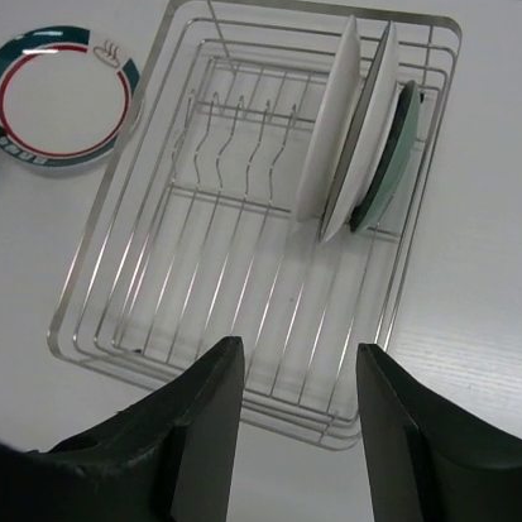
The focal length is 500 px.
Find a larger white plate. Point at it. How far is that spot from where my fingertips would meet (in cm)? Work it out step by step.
Where the fingertips would meet: pixel (295, 351), depth ≈ 14.9 cm
Larger white plate: pixel (334, 118), depth ≈ 37.9 cm
Forward = object depth − fingertip depth = 37.9 − 14.9 = 23.0 cm
Right of the fingertips ≈ 2.5 cm
Down from the fingertips ≈ -14.5 cm
Distance = √(forward² + right² + down²) = √(23.0² + 2.5² + (-14.5)²) = 27.3 cm
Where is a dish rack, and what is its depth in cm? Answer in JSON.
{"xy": [190, 259], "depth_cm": 57.3}
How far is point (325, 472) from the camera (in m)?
0.497
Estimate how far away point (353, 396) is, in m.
0.506
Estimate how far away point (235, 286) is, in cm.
55.6
